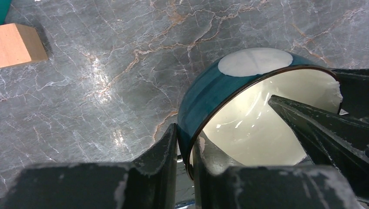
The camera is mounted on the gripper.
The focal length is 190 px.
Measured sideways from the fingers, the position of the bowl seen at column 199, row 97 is 0.9 centimeters right.
